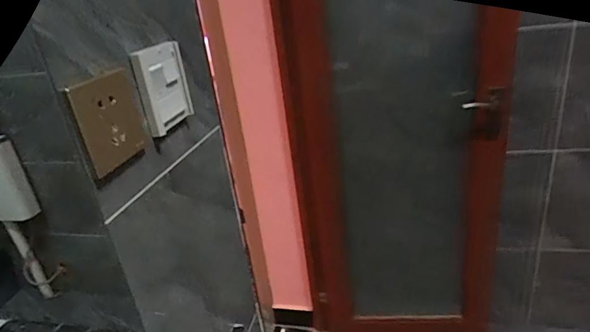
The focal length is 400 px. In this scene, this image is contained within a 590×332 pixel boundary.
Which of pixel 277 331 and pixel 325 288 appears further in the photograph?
pixel 277 331

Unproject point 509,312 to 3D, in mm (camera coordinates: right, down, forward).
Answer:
(827, 564, 1533)

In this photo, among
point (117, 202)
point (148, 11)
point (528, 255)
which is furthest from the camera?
point (528, 255)

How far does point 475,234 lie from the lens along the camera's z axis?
138.9 cm

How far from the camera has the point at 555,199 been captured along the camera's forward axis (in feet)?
4.599

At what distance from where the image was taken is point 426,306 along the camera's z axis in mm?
1500

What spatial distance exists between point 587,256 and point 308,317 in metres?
1.057

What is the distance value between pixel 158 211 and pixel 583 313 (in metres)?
1.687

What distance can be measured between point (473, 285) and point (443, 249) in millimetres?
254

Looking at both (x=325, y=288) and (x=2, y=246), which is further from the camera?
(x=2, y=246)

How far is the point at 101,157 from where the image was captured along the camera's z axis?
1.270 feet

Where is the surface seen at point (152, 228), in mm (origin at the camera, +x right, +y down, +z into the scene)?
(-170, 74, 475)

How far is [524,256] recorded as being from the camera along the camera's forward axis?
1.433 m

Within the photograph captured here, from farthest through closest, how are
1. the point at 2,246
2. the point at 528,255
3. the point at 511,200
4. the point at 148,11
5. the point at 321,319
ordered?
the point at 2,246 > the point at 321,319 > the point at 528,255 > the point at 511,200 > the point at 148,11

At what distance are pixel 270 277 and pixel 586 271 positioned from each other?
3.842 ft

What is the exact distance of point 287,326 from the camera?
1698 millimetres

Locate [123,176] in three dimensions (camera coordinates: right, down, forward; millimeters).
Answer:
(-180, 11, 418)

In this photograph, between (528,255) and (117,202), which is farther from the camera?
(528,255)

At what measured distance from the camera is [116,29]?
419mm

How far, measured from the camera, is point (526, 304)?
1.523 metres

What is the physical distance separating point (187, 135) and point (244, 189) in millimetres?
959

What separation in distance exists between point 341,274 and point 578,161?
2.841 ft

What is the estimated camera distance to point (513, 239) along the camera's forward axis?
4.534 feet
